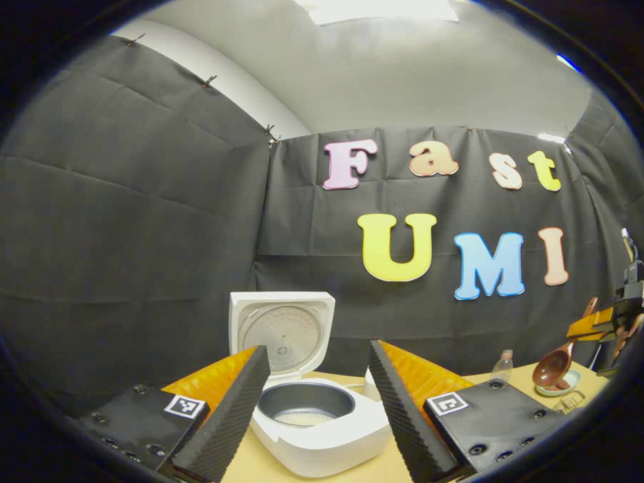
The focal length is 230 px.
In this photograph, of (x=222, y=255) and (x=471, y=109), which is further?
(x=471, y=109)

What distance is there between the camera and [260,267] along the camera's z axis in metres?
1.128

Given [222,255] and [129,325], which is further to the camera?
[222,255]

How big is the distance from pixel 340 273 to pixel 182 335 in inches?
28.56

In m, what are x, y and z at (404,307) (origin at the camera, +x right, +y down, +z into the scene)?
(0.337, 0.301, 0.850)

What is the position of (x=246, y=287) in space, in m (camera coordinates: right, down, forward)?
(-0.378, 0.260, 1.079)

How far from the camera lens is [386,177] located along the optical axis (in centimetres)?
106.2

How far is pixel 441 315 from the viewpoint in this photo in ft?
2.577

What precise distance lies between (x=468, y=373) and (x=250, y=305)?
895 mm

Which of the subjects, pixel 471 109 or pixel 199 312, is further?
pixel 471 109

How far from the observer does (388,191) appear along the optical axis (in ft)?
3.383

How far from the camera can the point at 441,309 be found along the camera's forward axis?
79.4 cm

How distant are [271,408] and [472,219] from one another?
1.066 meters

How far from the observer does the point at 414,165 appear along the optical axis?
1026 millimetres

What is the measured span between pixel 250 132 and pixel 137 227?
95.1 centimetres

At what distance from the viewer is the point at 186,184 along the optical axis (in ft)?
2.587

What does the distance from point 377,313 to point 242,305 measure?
0.629 m

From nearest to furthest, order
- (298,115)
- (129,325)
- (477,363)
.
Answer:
(129,325), (477,363), (298,115)

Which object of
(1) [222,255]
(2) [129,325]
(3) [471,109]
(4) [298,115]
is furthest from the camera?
(4) [298,115]

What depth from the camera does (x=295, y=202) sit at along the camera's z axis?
1194 millimetres

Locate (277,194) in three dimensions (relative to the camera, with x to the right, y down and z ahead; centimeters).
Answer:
(-24.8, -30.1, 125.5)

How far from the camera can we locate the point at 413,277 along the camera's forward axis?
876 millimetres

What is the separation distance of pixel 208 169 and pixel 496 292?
1.386m
